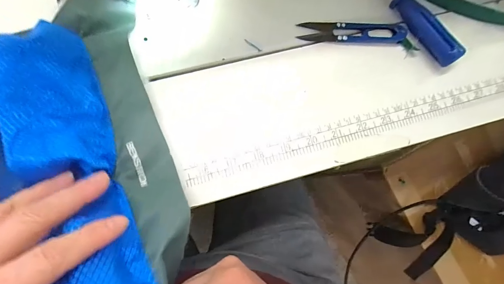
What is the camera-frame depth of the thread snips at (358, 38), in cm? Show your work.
Edges: (297, 36), (405, 38)
Physical size across the line of sight ≈ 10.6 cm
Size in the image = √((405 - 297)² + (38 - 36)²) = 108 px
Focal length ≈ 290 px
Distance = focal length · physical size / size in the image = 290 · 10.6 / 108 = 28.5 cm
